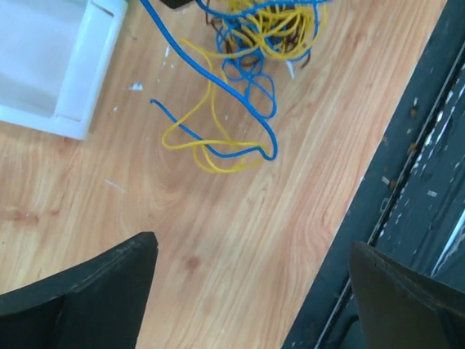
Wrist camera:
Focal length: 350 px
What's the sideways correction so the jaws line up with the white plastic bin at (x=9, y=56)?
Answer: Approximately 0.225 m to the left.
How far is the white plastic bin from me, looking through this camera?
Answer: Somewhere near 0.316 m.
